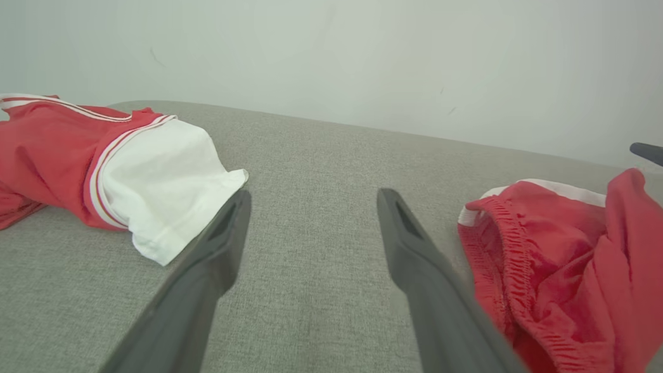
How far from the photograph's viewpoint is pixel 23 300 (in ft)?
0.544

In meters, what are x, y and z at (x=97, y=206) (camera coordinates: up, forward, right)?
(-0.013, 0.195, -0.159)

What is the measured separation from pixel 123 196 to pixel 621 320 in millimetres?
309

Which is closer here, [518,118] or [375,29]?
[375,29]

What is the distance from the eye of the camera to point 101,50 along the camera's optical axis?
0.538 meters

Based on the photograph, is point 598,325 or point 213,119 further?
point 213,119

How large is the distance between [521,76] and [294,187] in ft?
1.760

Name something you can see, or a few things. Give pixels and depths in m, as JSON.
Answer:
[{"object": "shorts", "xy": [570, 265], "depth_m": 0.219}]

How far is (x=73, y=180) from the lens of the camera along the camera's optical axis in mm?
205

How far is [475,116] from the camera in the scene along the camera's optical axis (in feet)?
2.066

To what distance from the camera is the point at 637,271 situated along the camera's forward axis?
20.6 cm

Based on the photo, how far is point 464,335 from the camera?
2.43 inches

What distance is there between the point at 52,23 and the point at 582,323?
0.822 m

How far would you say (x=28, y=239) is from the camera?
199 mm

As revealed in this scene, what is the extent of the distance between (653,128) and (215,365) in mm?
908

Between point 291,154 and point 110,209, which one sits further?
point 291,154

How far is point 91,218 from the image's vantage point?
0.205m

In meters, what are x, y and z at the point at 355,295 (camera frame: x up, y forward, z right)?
(-0.074, 0.207, 0.016)
